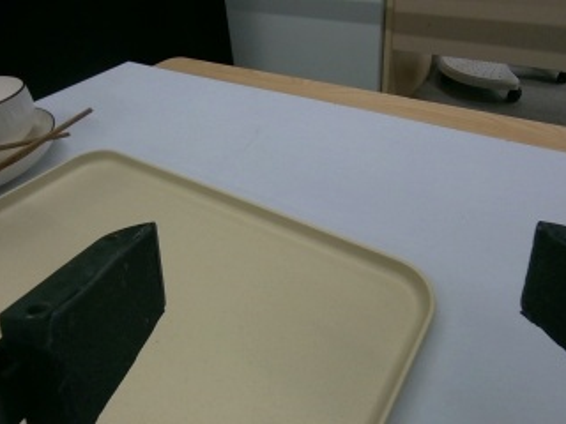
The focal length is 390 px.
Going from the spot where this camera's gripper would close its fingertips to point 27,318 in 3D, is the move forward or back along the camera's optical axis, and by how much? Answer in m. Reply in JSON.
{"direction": "back", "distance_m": 0.054}

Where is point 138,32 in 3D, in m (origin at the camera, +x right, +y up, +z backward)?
(-0.503, 0.631, -1.376)

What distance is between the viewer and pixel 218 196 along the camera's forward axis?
337 mm

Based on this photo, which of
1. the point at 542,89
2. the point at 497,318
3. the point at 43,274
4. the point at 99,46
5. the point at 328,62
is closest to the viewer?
the point at 497,318

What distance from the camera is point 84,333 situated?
0.212ft

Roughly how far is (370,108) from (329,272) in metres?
0.294

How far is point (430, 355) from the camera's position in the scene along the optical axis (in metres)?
0.215

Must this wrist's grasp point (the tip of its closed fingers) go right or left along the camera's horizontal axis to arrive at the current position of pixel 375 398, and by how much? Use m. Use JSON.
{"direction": "right", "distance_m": 0.033}

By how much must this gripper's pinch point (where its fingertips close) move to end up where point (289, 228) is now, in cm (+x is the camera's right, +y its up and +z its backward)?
(-1.1, -0.7, -19.0)

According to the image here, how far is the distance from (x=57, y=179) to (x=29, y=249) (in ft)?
0.326

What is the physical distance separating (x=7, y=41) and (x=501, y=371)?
140.7 centimetres

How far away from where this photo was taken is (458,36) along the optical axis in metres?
1.264

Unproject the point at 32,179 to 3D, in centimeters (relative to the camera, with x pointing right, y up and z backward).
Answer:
(-25.4, 3.3, -40.6)

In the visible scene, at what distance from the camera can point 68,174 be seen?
40.1 centimetres

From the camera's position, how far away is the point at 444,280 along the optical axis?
254mm

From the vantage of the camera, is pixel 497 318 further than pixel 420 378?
Yes

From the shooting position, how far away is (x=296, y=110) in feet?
1.541

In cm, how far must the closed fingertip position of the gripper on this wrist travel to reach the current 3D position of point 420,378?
14.0

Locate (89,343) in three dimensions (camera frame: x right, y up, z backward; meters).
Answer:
(-0.032, -0.022, -0.066)

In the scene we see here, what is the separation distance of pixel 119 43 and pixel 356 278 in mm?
1386

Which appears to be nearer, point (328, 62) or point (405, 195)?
point (405, 195)

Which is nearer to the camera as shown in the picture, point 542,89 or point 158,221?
point 158,221

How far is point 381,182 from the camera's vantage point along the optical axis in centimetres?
34.3

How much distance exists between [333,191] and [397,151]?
9.2 cm

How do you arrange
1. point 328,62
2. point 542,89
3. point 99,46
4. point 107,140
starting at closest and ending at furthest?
point 107,140 < point 99,46 < point 328,62 < point 542,89

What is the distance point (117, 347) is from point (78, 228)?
29.6 cm

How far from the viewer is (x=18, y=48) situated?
3.770 feet
